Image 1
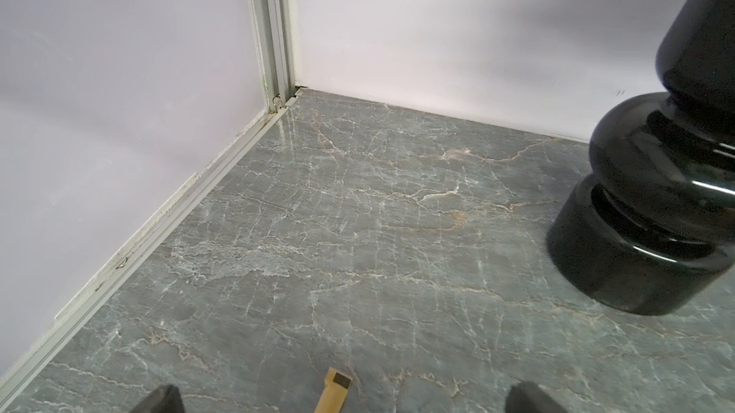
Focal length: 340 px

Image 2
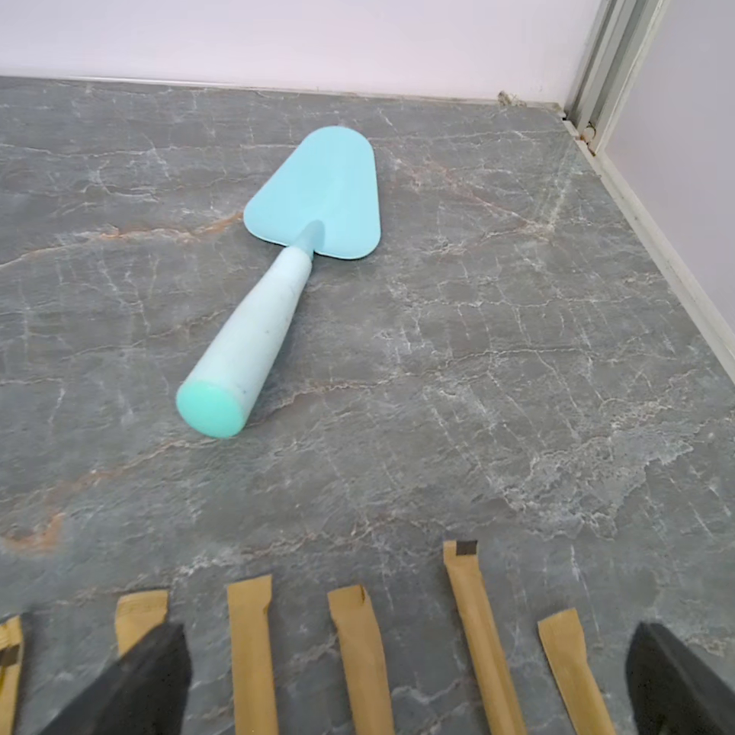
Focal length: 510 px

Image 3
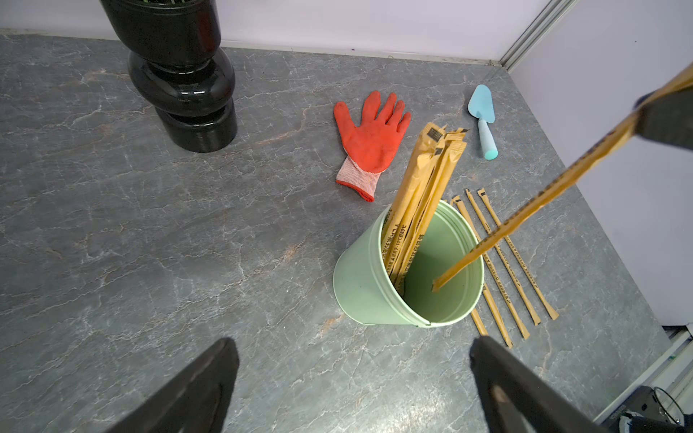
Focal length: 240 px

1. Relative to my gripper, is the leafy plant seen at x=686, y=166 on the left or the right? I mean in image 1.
right
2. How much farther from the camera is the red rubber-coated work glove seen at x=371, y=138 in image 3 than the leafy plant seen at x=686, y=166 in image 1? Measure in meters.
0.259 m
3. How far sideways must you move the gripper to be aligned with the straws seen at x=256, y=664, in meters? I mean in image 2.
0.045 m to the left
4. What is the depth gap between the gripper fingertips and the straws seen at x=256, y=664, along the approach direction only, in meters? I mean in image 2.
0.039 m
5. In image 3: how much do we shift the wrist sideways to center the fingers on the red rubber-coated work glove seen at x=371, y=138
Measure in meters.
0.039 m to the right
